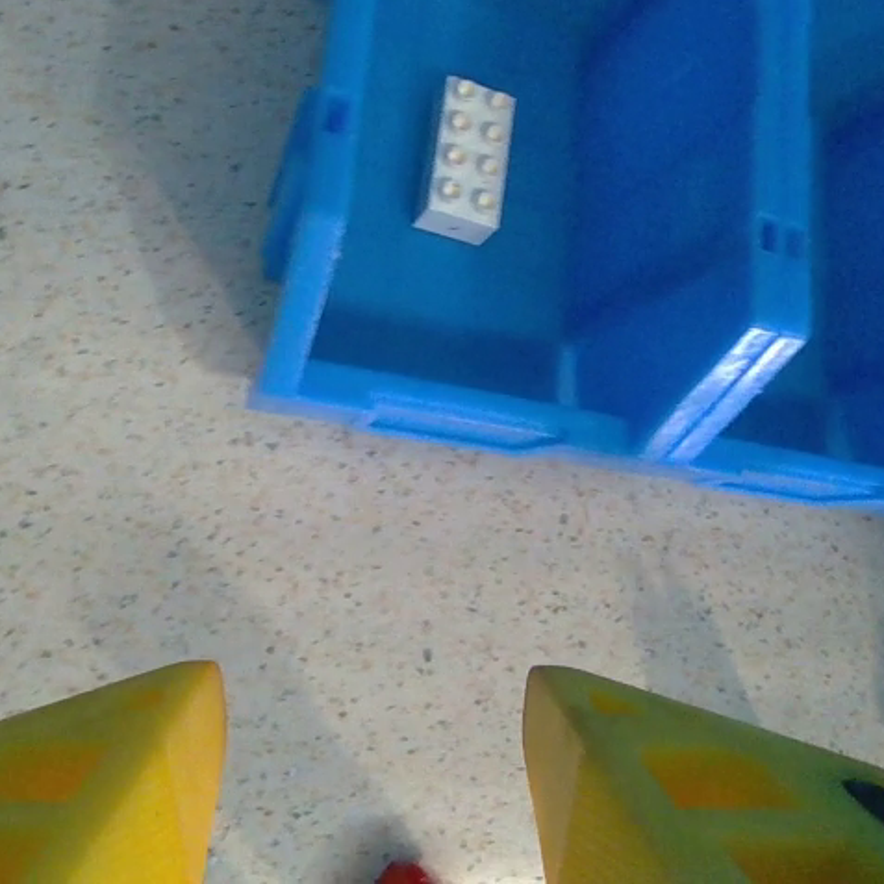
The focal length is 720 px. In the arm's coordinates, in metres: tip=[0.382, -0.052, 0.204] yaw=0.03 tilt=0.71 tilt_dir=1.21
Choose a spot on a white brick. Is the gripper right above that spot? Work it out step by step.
White brick: at (464, 156)
Spot straight below the gripper: (220, 612)
Error right in the image ~ 0.091 m
Error up in the image ~ 0.186 m
Image right, in the arm's axes = (cos(yaw), sin(yaw)) = (cos(0.03), sin(0.03)) = (1.000, 0.030)
Image up, in the arm's axes = (-sin(yaw), cos(yaw)) = (-0.030, 1.000)
Move = error right * image right + error up * image up = 0.091 * (1.000, 0.030) + 0.186 * (-0.030, 1.000) = (0.085, 0.189) m
New position = tip + move = (0.382, -0.052) + (0.085, 0.189) = (0.467, 0.137) m
Distance to move = sqrt(0.085**2 + 0.189**2) = 0.207 m
Lined up (within 0.02 m)? 0.207 >= 0.02, so no
